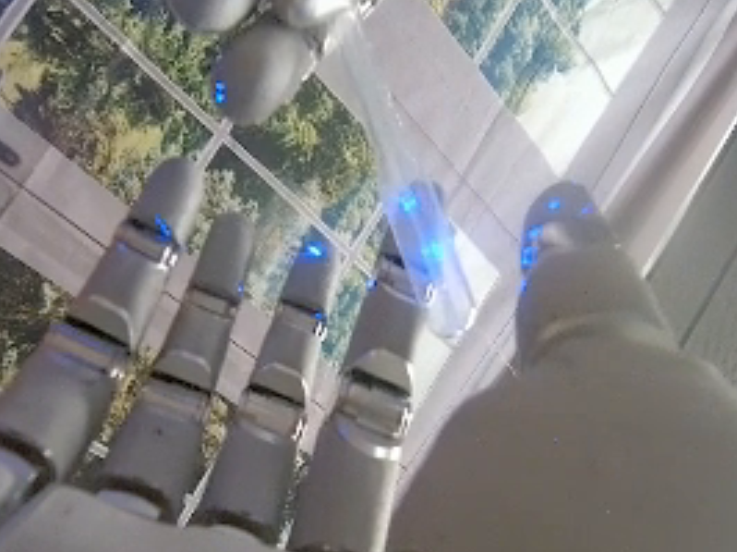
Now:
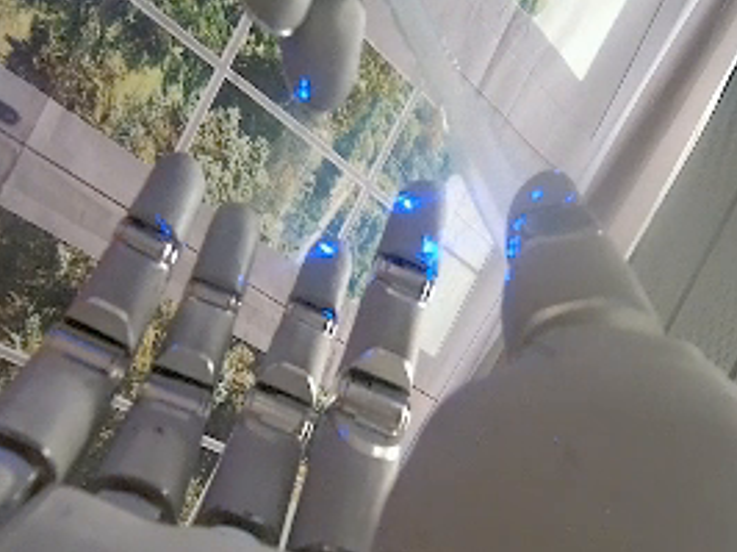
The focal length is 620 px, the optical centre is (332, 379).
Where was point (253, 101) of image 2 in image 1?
[247, 166]
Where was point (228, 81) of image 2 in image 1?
[225, 146]
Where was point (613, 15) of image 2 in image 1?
[592, 121]
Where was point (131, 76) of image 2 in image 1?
[132, 132]
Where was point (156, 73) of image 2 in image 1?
[157, 132]
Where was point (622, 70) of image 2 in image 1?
[598, 172]
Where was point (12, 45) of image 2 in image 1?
[21, 94]
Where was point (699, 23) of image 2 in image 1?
[671, 137]
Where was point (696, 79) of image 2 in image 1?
[667, 186]
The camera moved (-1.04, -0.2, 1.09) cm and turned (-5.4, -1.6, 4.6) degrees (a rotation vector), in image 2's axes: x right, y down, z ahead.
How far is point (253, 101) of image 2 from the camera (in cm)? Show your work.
Same point in image 1: (247, 166)
Lens distortion: small, but non-square pixels can throw off triangulation
Depth by eye ≈ 63.2 cm
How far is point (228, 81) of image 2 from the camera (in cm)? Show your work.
Same point in image 1: (225, 146)
Lens distortion: small, but non-square pixels can throw off triangulation
Depth by eye ≈ 61.6 cm
